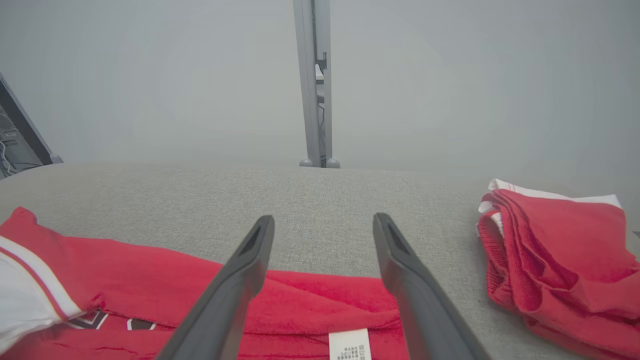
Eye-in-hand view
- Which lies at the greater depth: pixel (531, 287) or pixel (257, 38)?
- Pixel (257, 38).
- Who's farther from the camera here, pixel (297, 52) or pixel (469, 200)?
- Pixel (297, 52).
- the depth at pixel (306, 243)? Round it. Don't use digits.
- Twenty-four centimetres.
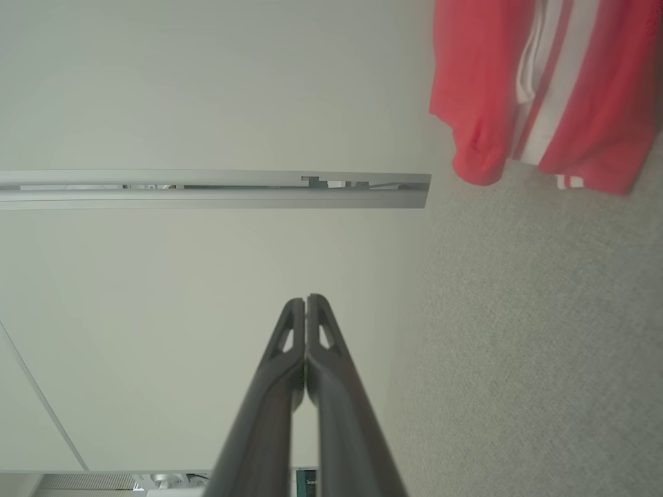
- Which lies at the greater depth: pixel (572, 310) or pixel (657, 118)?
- Pixel (572, 310).
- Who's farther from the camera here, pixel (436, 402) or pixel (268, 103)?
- Pixel (268, 103).
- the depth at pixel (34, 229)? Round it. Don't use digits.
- Sixty-seven centimetres.
